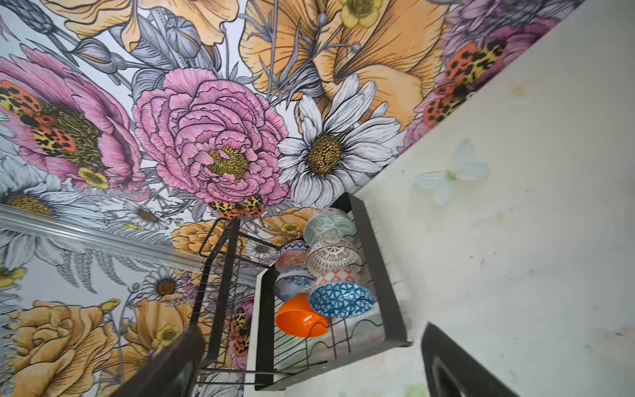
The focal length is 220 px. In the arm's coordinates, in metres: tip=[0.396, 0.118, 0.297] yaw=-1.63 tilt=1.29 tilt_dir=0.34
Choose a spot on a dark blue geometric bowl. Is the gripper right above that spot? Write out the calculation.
Dark blue geometric bowl: pixel (340, 299)
Going straight down, the gripper lands at: (534, 365)
Gap right in the image ≈ -0.229 m
Gap up in the image ≈ 0.102 m
Image right, in the arm's axes = (cos(yaw), sin(yaw)) = (cos(-1.63), sin(-1.63)) = (-0.059, -0.998)
Image up, in the arm's axes = (-sin(yaw), cos(yaw)) = (0.998, -0.059)
Move = gap right × image right + gap up × image up = -0.229 × (-0.059, -0.998) + 0.102 × (0.998, -0.059) = (0.115, 0.223) m
Target = tip + move = (0.396, 0.118) + (0.115, 0.223) = (0.511, 0.341) m
Length of the move = √(0.115² + 0.223²) = 0.251 m
Lined up (within 0.02 m)? 0.251 ≥ 0.02, so no
